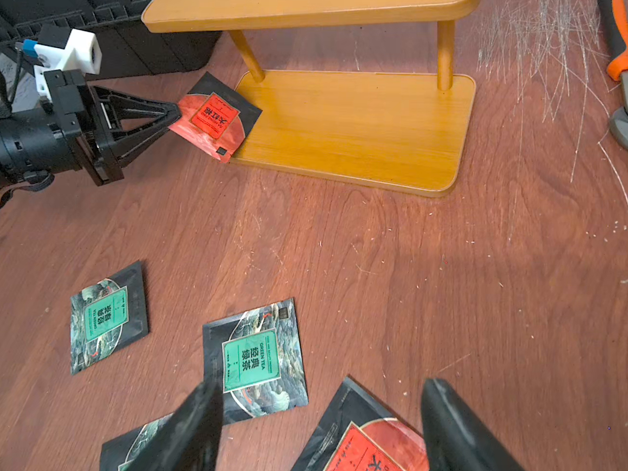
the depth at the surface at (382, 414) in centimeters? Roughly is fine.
24 cm
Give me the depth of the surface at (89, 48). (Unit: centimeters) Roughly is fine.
31 cm
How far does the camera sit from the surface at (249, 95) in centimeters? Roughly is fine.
42 cm
